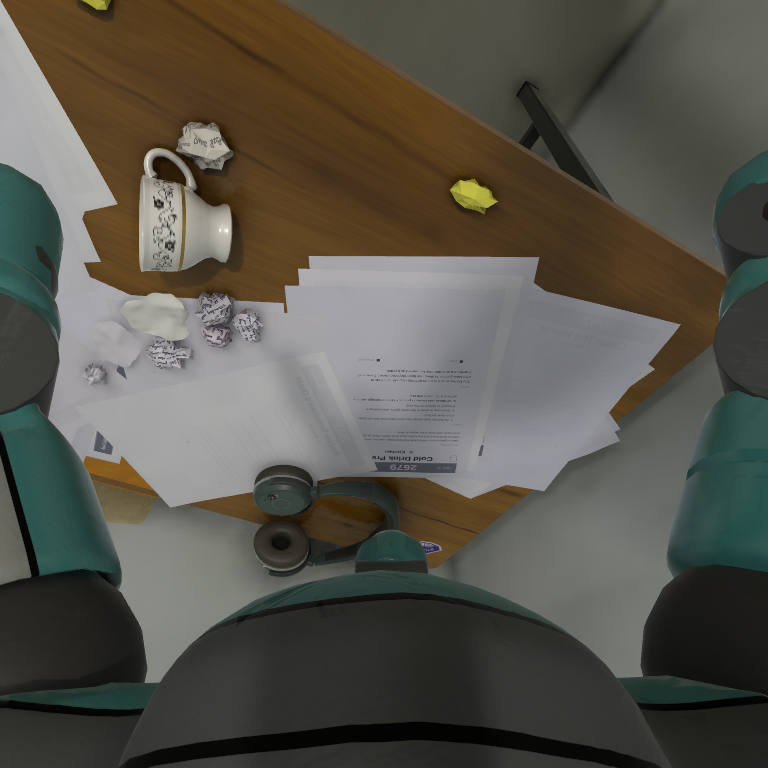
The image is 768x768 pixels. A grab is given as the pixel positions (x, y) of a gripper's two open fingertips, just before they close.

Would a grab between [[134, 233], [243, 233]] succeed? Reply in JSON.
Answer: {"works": true}

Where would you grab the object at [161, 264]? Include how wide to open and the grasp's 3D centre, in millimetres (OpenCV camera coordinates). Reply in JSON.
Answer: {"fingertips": [[168, 178], [183, 273]], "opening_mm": 81, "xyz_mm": [-162, -121, 439]}

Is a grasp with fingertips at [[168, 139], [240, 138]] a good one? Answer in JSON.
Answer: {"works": false, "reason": "blocked"}

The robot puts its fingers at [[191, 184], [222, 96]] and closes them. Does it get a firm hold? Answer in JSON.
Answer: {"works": false, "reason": "blocked"}

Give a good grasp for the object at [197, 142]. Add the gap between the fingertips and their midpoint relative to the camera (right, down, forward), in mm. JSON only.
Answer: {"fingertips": [[170, 117], [242, 166]], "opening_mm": 60, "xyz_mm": [-136, -186, 433]}

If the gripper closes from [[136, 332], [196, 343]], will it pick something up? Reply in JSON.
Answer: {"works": false, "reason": "slips"}

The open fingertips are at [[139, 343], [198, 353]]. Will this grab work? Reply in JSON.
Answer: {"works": true}

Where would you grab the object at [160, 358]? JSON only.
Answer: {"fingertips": [[137, 335], [200, 358]]}

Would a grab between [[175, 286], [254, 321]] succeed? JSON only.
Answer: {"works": false, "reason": "blocked"}

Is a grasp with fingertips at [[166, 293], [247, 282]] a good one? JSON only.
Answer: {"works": false, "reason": "slips"}

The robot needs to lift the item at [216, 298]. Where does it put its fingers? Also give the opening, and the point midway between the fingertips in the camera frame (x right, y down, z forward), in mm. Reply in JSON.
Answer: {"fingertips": [[211, 277], [217, 329]], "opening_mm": 60, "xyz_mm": [-162, -76, 536]}

